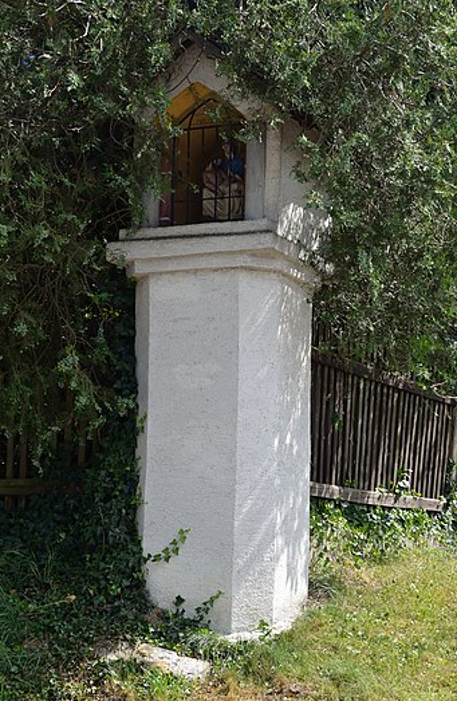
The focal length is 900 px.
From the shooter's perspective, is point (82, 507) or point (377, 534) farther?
point (377, 534)

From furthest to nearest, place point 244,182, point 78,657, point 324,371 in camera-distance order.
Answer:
point 324,371 → point 244,182 → point 78,657

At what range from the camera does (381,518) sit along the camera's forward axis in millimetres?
8863

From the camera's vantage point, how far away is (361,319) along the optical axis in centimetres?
671

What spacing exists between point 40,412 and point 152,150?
2.10 m

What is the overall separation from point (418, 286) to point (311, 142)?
136cm

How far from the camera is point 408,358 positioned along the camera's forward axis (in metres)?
7.52

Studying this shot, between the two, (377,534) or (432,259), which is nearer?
(432,259)

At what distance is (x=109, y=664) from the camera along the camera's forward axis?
5.74m

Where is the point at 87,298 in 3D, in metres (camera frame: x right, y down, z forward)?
(-1.09, -0.40, 6.96)

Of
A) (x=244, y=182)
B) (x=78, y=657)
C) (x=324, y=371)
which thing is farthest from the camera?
(x=324, y=371)

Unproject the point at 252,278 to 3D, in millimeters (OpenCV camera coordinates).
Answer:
(172, -517, 6435)

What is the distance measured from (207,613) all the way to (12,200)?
315 centimetres

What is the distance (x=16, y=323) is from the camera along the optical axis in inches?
246

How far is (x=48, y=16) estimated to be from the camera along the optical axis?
5894 mm

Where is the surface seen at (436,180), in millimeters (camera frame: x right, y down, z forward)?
(1344, -1102, 5835)

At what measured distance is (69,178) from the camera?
652 centimetres

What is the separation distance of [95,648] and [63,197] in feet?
10.1

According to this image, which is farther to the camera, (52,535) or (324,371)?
(324,371)

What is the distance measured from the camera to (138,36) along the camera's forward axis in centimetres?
606

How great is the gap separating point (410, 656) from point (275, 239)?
3024mm

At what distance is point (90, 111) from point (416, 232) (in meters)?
2.41

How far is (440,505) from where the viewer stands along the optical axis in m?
10.1
